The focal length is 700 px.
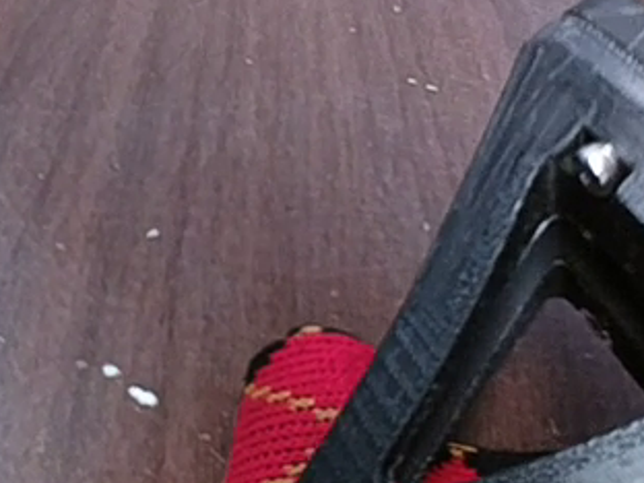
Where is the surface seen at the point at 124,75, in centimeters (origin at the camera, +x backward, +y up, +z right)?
(-14.6, 3.7, -4.2)

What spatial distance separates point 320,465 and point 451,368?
22 millimetres

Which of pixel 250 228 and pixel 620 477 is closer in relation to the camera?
pixel 620 477

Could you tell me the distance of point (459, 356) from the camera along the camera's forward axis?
9.0cm

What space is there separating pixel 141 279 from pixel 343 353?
0.042m

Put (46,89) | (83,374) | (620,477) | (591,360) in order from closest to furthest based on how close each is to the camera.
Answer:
1. (620,477)
2. (83,374)
3. (46,89)
4. (591,360)

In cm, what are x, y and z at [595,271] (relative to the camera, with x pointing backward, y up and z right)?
(-10.5, -0.4, 4.3)

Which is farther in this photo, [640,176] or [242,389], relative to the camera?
[242,389]

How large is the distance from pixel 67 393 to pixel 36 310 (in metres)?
0.016

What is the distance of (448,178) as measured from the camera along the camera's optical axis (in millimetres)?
167

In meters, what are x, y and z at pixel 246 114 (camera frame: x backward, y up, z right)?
(-0.153, 0.028, -0.016)

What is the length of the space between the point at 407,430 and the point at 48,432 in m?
0.059

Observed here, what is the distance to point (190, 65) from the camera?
15.4 cm

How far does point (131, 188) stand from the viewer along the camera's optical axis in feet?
0.438

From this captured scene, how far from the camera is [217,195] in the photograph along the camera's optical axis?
0.140 m

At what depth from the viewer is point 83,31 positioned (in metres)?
0.147

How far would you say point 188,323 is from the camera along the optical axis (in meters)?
0.125

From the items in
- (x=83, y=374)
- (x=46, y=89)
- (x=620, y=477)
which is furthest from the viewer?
(x=46, y=89)

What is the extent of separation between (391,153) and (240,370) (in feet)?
0.217

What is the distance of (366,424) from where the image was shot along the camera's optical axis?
9.0 cm

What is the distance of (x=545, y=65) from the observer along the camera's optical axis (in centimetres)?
8.8

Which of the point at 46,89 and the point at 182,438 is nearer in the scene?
the point at 182,438

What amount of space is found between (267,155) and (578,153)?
7.9cm
